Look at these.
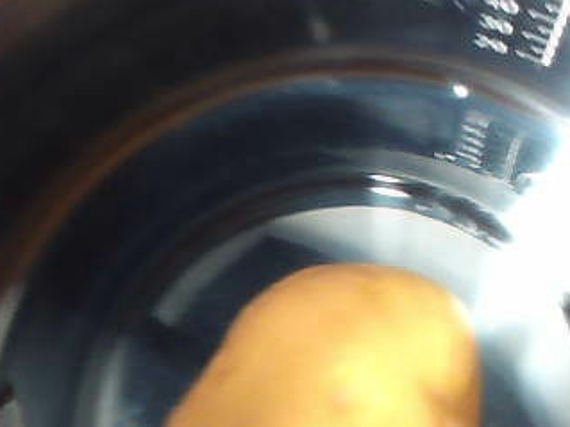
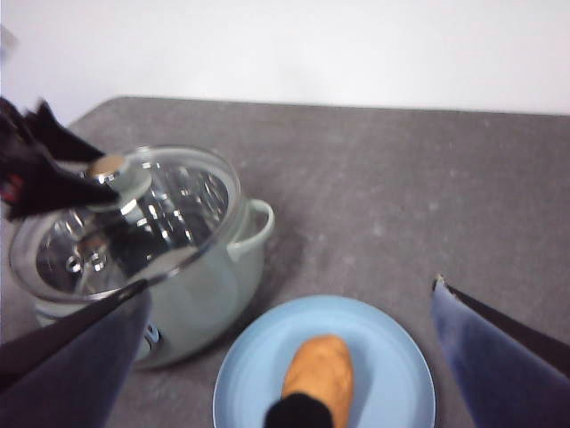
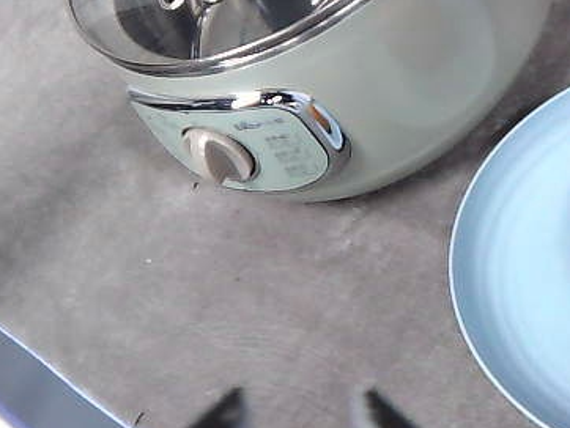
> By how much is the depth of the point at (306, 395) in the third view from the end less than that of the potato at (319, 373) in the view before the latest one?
19.9 cm
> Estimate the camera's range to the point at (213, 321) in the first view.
21.2 cm
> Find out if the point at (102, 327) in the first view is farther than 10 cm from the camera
yes
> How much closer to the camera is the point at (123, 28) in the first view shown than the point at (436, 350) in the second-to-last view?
22.8 cm
